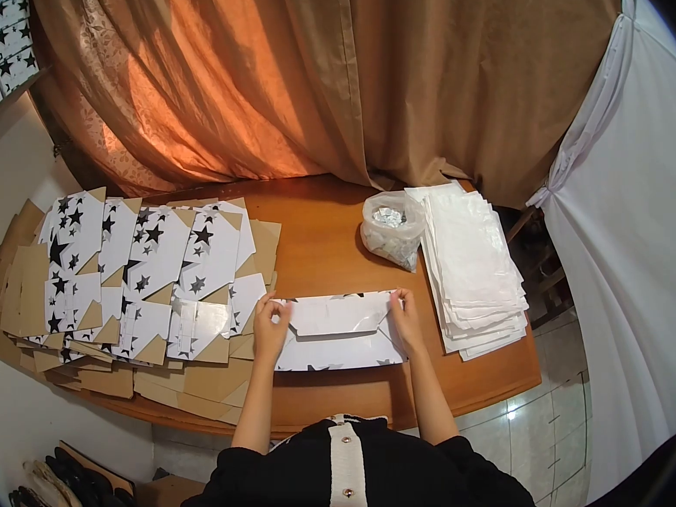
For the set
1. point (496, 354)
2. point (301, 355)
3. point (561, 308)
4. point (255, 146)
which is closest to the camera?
point (301, 355)

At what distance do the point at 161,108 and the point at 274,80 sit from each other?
352 millimetres

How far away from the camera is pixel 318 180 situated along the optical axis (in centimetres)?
86.2

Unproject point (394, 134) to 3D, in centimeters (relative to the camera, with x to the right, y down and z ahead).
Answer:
(15.9, -32.5, 67.3)

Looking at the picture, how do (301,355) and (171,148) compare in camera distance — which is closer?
(301,355)

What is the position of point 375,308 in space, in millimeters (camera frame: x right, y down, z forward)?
(74, 108, 511)

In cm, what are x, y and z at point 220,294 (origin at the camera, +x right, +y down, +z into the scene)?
(-27.9, 9.9, 59.1)

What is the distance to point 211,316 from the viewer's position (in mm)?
556

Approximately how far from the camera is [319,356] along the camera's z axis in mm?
479

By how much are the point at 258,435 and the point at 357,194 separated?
0.703 m

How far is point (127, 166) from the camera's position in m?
0.680

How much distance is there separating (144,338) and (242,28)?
69.2 centimetres

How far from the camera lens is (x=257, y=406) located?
374 mm

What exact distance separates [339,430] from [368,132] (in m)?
0.753

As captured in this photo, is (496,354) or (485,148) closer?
(496,354)

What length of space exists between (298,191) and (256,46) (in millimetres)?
481

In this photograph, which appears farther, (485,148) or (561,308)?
(561,308)

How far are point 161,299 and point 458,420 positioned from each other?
52.43 inches

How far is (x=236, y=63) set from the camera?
452mm

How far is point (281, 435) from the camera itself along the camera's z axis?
48.7cm

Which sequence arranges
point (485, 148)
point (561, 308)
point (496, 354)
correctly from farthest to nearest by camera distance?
point (561, 308)
point (485, 148)
point (496, 354)

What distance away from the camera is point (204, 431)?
0.466 metres

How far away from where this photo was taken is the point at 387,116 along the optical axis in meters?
0.646
